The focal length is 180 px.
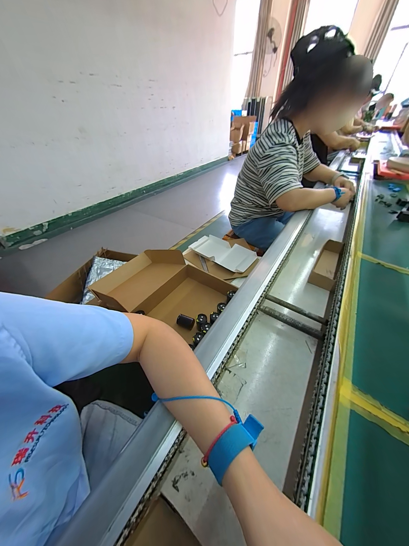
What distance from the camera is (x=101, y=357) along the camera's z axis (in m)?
0.220

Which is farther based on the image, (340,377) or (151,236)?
(151,236)

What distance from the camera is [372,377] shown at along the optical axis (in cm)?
29.4

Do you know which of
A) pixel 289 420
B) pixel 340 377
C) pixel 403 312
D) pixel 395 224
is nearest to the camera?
pixel 340 377

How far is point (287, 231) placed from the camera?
590 mm

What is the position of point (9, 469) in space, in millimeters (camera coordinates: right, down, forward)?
(-178, 178, 170)

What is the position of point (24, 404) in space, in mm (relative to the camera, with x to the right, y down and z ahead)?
(-164, 118, 168)

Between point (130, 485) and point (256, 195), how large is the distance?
1.020 meters

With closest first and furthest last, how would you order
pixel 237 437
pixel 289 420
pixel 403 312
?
1. pixel 237 437
2. pixel 289 420
3. pixel 403 312

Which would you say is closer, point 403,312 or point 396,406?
point 396,406

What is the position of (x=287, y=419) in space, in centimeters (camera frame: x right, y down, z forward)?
(14.8, 25.9, 33.5)

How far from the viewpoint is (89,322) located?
0.216 m

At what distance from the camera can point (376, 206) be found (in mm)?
763

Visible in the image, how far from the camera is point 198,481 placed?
280 millimetres

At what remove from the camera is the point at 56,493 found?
20.3 cm

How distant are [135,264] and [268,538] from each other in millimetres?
841

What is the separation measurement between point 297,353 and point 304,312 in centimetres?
10.2

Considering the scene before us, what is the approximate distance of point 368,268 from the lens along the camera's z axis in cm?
46.4

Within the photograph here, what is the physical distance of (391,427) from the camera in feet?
0.777

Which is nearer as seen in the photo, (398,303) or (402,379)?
(402,379)

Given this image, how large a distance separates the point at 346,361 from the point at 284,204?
59.4cm

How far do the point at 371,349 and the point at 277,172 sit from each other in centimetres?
66.5

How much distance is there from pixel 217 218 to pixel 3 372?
249.1cm
